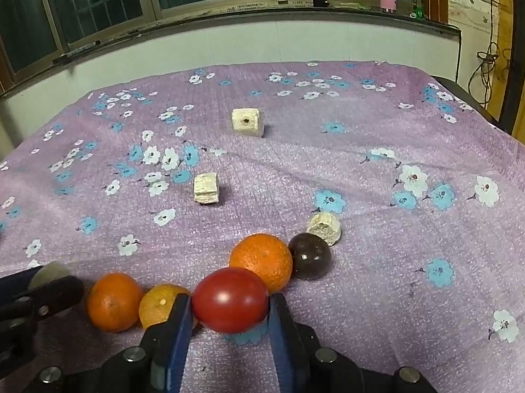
If a visual-servo error is the red tomato at (230,300)'s pixel position minus the dark fruit at (312,252)'s, does the x part of that error point right or left? left
To get the red tomato at (230,300) sliding toward the dark fruit at (312,252), which side of it do I hit, right or left, camera view? left
